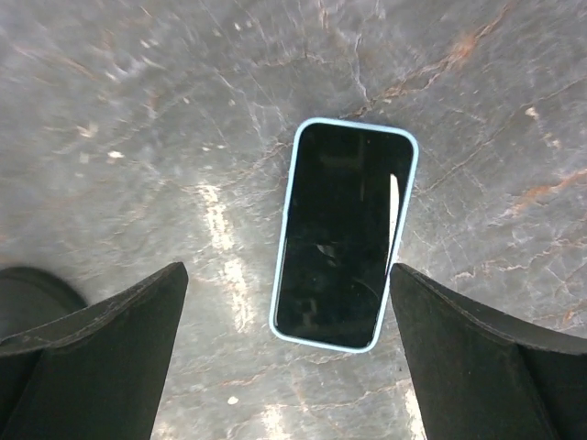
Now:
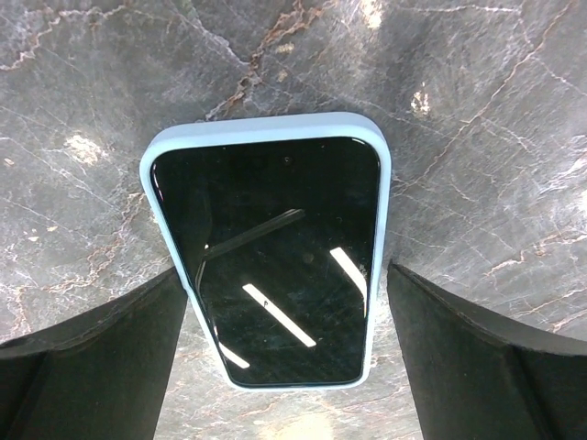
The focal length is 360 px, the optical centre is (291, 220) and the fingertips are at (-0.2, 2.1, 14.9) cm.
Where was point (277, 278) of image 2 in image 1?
[341, 222]
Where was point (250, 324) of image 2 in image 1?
[309, 259]
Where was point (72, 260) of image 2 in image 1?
[215, 172]
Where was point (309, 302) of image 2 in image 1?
[355, 246]
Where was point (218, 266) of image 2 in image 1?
[309, 203]
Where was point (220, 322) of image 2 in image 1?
[291, 252]
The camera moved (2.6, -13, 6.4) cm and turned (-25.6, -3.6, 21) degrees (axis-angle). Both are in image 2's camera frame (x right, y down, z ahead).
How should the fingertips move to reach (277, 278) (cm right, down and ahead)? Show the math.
Same point in image 1: (341, 222)
Lens distortion: small
Corrected for the turn = (341, 222) rotated by (25.6, 3.6, -21) degrees = (336, 27)
Disparity in y = 27 - 278 = -251 px
Pixels from centre = 27 - 220 = -193 px
Depth = (focal length × move down - pixels from centre × move ahead) / disparity = (360 × (-13) - (-193) × 6.4) / (-251) = (-4680 - (-1235.2)) / (-251) = -3444.8 / (-251) = 13.7 cm
Right of the camera = (x - centre x) × depth / focal length = (277 - 291) × 13.7 / 360 = -0.5 cm
Down from the camera = (y - centre y) × depth / focal length = (278 - 220) × 13.7 / 360 = 2.2 cm
From the fingertips = (right, down, depth) - fingertips = (-0.5, 2.2, 13.7) - (-0.2, 2.1, 14.9) = (-0.3, 0.1, -1.2) cm
Between the fingers? yes
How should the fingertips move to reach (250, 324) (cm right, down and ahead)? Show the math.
Same point in image 1: (309, 259)
Lens distortion: small
Corrected for the turn = (309, 259) rotated by (25.6, 3.6, -21) degrees = (316, 82)
Disparity in y = 82 - 324 = -242 px
Pixels from centre = 82 - 220 = -138 px
Depth = (focal length × move down - pixels from centre × move ahead) / disparity = (360 × (-13) - (-138) × 6.4) / (-242) = (-4680 - (-883.2)) / (-242) = -3796.8 / (-242) = 15.7 cm
Right of the camera = (x - centre x) × depth / focal length = (250 - 291) × 15.7 / 360 = -1.8 cm
Down from the camera = (y - centre y) × depth / focal length = (324 - 220) × 15.7 / 360 = 4.5 cm
From the fingertips = (right, down, depth) - fingertips = (-1.8, 4.5, 15.7) - (-0.2, 2.1, 14.9) = (-1.6, 2.4, 0.8) cm
Between the fingers? no
